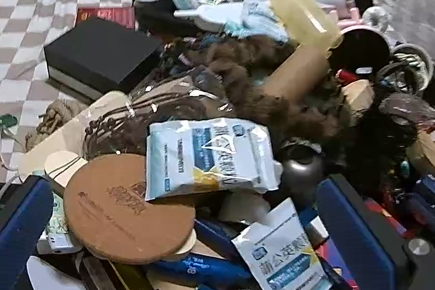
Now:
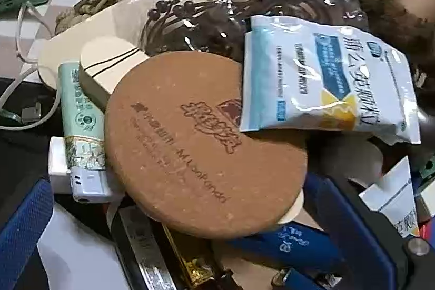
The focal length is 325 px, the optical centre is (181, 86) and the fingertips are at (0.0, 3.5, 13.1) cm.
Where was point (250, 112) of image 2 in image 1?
[150, 188]
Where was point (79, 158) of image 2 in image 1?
[52, 227]
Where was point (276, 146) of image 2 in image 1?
[169, 206]
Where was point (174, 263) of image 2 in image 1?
[120, 287]
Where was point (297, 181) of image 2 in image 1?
[186, 226]
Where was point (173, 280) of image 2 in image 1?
out of view
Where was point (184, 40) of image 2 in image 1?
[109, 146]
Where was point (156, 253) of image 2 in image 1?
[109, 283]
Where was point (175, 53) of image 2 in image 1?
[102, 157]
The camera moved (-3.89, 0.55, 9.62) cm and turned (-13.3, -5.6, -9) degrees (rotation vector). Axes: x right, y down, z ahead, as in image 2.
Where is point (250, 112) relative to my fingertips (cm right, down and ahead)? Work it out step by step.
Match in image 1: (150, 188)
Lens distortion: small
With the camera's turn undone = (150, 188) rotated by (13.3, 5.6, 9) degrees = (173, 106)
Disparity in x = 173 - 250 = -77 px
Pixels from centre = 173 - 181 = -8 px
Depth = (focal length · move right - pixels from centre · move ahead) / disparity = (325 · (-3.89) - (-8) · 9.62) / (-77) = (-1264.25 - (-76.96)) / (-77) = -1187.29 / (-77) = 15.4 cm
Right of the camera = (x - centre x) · depth / focal length = (250 - 181) · 15.4 / 325 = 3.3 cm
Down from the camera = (y - centre y) · depth / focal length = (112 - 86) · 15.4 / 325 = 1.2 cm
Offset = (right, down, depth) - fingertips = (3.3, 1.2, 15.4) - (0.0, 3.5, 13.1) = (3.3, -2.3, 2.3) cm
If I closed now, would that point be between the fingertips? no
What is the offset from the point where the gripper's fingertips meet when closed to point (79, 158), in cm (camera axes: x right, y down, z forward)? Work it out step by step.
Match in image 1: (52, 227)
Lens distortion: too large to triangulate
Estimated depth ≈ 13.7 cm
Right of the camera ≈ -4.6 cm
Down from the camera ≈ 3.2 cm
Offset = (right, down, depth) - fingertips = (-4.6, 3.2, 13.7) - (0.0, 3.5, 13.1) = (-4.6, -0.3, 0.6) cm
If I closed now, would that point be between the fingertips? maybe
